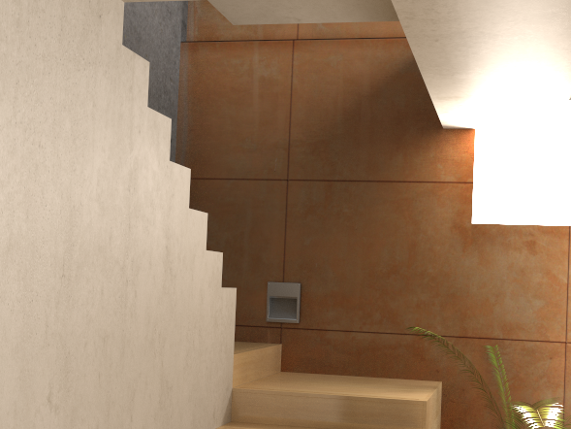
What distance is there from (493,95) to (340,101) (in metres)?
1.37

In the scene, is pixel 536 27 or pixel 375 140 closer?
pixel 536 27

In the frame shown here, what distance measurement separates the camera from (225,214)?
578cm

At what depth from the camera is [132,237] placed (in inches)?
134

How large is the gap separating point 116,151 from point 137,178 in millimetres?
201

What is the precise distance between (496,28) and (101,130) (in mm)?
1559

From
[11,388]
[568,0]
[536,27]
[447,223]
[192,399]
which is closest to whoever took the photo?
[11,388]

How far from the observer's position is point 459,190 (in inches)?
212

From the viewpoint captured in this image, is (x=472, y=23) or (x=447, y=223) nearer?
(x=472, y=23)

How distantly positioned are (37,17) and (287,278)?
317 centimetres

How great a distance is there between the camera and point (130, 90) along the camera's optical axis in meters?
3.37

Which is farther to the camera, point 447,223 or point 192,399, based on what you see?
point 447,223

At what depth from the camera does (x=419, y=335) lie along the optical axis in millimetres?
5056

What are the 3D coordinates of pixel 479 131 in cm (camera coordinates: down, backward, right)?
(-53, -549, 124)

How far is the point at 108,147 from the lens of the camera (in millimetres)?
3192

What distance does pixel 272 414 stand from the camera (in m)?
4.55

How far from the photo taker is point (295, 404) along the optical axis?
14.8 feet

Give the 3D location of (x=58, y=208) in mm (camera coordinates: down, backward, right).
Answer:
(-19, -2857, -739)

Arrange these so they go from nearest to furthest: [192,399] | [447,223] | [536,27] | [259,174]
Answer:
[536,27], [192,399], [447,223], [259,174]

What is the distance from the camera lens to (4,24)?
2.56 m

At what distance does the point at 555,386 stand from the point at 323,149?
209 centimetres

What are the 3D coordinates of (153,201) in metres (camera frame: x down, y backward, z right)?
(-0.05, -3.59, -0.54)

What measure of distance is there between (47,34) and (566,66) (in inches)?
89.8
